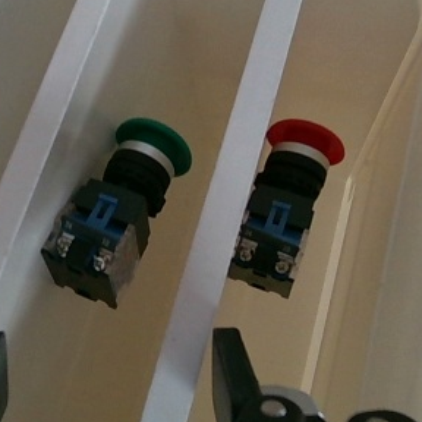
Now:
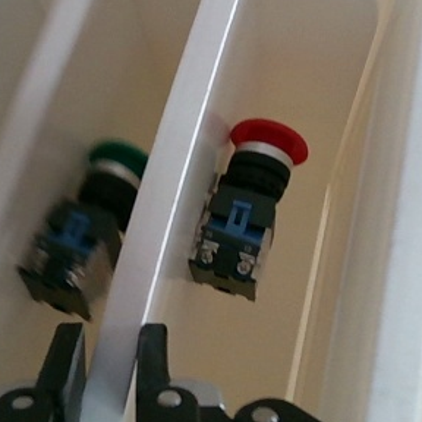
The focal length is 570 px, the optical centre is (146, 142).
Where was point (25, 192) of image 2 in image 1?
[56, 175]
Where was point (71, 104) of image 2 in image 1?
[103, 83]
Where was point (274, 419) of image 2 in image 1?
on the gripper
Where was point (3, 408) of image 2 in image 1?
on the gripper
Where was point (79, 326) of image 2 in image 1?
on the gripper
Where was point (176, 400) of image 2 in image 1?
on the gripper
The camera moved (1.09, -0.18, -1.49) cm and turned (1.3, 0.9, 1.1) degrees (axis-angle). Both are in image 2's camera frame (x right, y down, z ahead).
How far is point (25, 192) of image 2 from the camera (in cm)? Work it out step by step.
Same point in image 1: (56, 175)
Lens distortion: small
With the camera's turn undone = (56, 175) rotated by (-1.3, -0.9, -1.1) degrees = (47, 190)
Parallax in x = 47 − 25 = 22 px
Pixels from centre = 47 − 146 = -99 px
Depth = (focal length × move right − pixels from centre × move ahead) / parallax = (570 × 1.09 − (-99) × (-1.49)) / 22 = (621.3 − 147.51) / 22 = 473.79 / 22 = 21.5 cm
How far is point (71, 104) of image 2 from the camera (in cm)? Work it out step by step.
Same point in image 1: (103, 83)
Lens distortion: small
With the camera's turn undone = (103, 83) rotated by (-1.3, -0.9, -1.1) degrees = (93, 97)
Parallax in x = 93 − 71 = 22 px
Pixels from centre = 93 − 146 = -53 px
Depth = (focal length × move right − pixels from centre × move ahead) / parallax = (570 × 1.09 − (-53) × (-1.49)) / 22 = (621.3 − 78.97) / 22 = 542.33 / 22 = 24.7 cm
